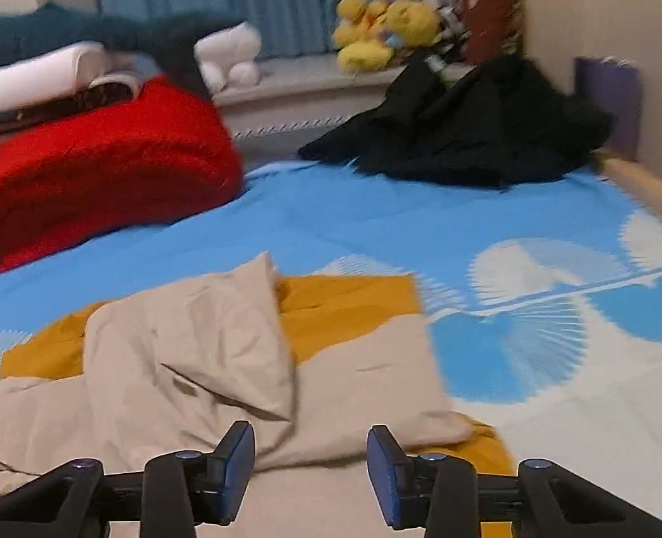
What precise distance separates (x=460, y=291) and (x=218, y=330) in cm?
33.8

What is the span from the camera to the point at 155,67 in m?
0.98

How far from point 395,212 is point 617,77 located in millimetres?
897

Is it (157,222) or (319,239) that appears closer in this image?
(319,239)

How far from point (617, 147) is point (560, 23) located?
1.494 feet

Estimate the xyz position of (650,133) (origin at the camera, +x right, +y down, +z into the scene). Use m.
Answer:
(0.956, -0.436, 1.157)

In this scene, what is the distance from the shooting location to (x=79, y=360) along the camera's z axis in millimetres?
548

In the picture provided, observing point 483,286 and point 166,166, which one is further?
point 166,166

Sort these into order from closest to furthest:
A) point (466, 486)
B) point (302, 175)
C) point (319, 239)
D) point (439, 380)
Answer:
point (466, 486)
point (439, 380)
point (319, 239)
point (302, 175)

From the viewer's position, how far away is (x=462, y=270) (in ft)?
2.27

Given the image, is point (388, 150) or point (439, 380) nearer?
point (439, 380)

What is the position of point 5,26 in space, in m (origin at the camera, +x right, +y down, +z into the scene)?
(-0.755, -0.610, 0.826)

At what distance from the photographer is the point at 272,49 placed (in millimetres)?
1869

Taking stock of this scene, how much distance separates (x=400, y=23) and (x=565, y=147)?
28.51 inches

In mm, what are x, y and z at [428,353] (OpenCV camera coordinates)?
(105, 89, 499)

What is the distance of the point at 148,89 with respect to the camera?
37.30 inches

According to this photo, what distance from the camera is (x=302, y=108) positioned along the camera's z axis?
54.17 inches

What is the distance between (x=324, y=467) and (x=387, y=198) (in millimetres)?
604

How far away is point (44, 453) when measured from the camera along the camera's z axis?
41.9 cm

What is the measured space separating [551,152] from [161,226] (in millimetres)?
832

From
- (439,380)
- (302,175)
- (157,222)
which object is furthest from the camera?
(302,175)

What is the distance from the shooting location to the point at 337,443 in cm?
41.9

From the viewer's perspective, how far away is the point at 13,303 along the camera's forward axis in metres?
0.75
